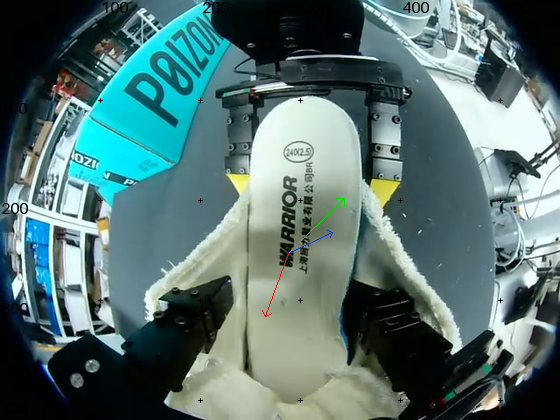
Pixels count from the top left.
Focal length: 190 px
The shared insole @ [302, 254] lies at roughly 93 mm from the camera.
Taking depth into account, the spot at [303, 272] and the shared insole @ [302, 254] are 10 mm apart.
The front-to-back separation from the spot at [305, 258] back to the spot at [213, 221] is 90 mm.
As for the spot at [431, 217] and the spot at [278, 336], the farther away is the spot at [431, 217].
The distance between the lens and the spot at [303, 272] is 91 mm.
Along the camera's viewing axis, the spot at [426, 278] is 110 mm out.
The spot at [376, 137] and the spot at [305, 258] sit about 82 mm from each other.
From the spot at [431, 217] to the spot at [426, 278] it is 51 mm.
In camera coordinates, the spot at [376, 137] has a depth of 94 mm.
